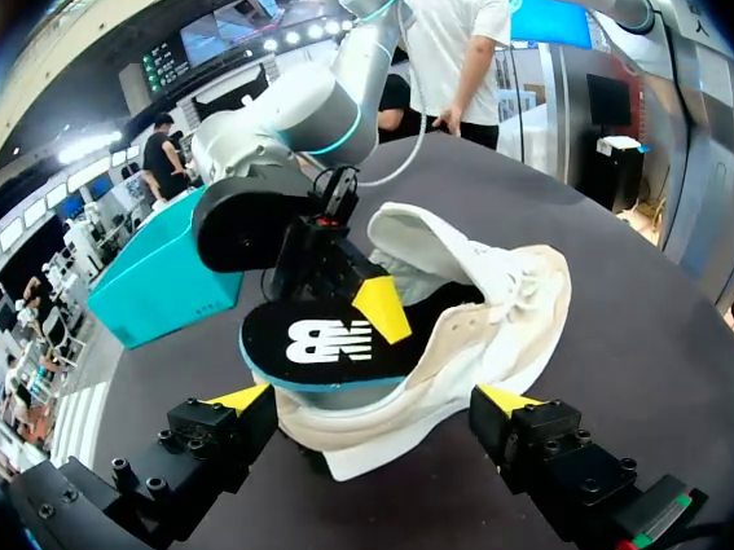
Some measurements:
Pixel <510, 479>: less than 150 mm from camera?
yes
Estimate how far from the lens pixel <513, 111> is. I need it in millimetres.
I'd estimate 2135 mm.
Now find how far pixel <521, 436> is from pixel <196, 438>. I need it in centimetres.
The distance is about 9.1 cm.
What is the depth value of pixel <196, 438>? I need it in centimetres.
Approximately 5.4 cm.
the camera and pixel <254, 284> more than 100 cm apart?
no
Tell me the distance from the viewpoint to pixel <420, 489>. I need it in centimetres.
Roughly 15.4 cm from the viewpoint.
